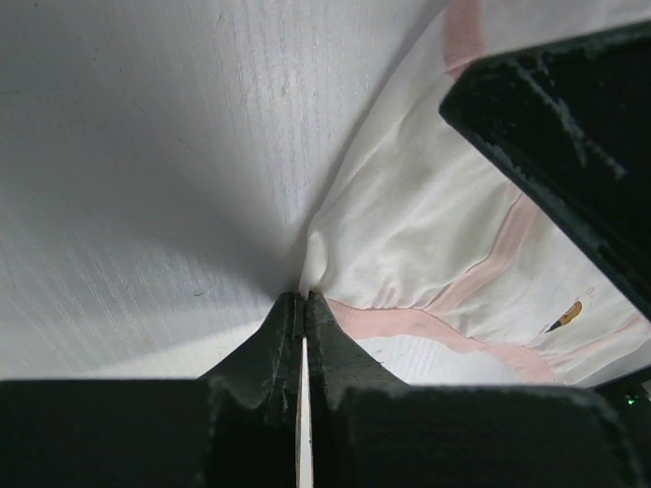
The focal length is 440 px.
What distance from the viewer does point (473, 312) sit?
7.34 inches

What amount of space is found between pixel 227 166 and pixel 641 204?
8.7 cm

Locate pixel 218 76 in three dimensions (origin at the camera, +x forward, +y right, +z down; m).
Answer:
(0.095, -0.024, -0.037)

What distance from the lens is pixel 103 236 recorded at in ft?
0.360

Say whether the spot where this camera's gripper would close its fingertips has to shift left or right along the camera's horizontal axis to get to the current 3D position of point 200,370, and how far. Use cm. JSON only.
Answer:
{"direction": "left", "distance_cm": 3.9}

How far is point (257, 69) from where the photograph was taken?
9.7 cm

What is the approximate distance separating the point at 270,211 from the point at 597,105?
80 mm

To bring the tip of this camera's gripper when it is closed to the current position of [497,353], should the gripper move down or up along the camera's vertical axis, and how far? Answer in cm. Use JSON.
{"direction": "down", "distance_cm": 3.8}

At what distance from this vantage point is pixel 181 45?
0.088m

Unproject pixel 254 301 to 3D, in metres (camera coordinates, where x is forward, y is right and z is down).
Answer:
(0.146, -0.024, 0.019)

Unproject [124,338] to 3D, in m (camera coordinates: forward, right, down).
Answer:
(0.134, -0.063, 0.030)

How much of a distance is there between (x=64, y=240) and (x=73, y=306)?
24 mm

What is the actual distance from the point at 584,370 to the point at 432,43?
0.283m

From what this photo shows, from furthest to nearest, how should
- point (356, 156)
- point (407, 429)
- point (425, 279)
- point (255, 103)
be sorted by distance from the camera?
point (425, 279), point (356, 156), point (255, 103), point (407, 429)

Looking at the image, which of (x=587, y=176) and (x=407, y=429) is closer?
(x=407, y=429)

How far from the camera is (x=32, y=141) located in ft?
0.293

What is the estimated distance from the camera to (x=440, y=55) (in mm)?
112

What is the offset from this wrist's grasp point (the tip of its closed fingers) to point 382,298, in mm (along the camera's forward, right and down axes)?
(17, 29, 1)

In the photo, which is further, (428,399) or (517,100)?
(517,100)

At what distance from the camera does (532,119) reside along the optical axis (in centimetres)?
8.7

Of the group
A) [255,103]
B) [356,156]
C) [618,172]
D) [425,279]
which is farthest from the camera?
[425,279]

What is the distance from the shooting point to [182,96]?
0.095 metres

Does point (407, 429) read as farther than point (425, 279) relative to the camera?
No

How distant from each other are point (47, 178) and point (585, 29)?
0.470 ft

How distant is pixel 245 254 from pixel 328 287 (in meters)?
0.033

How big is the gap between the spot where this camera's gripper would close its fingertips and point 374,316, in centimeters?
3.6

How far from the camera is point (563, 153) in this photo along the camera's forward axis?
0.272 ft
